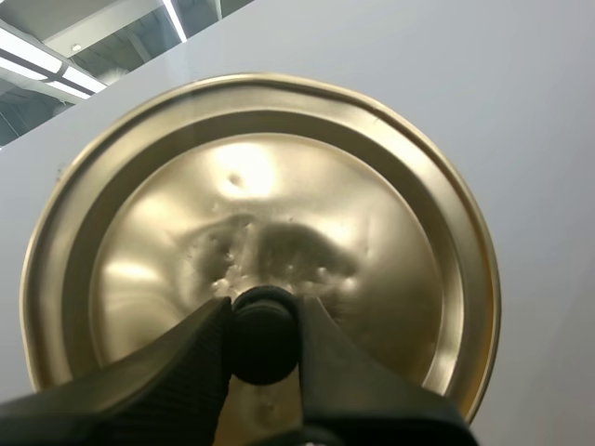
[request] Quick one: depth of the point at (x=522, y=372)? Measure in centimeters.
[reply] About 44.8 cm
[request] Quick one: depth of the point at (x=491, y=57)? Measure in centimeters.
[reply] About 39.4 cm
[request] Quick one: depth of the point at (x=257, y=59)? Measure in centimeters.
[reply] About 38.9 cm
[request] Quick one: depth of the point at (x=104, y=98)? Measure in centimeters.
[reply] About 38.7 cm
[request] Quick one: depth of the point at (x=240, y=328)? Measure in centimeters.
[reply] About 11.8 cm
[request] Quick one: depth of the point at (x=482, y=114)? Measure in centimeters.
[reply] About 39.7 cm
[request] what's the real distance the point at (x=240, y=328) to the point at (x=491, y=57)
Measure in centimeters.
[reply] About 41.8 cm
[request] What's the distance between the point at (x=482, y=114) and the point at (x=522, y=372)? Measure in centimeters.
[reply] About 32.1 cm
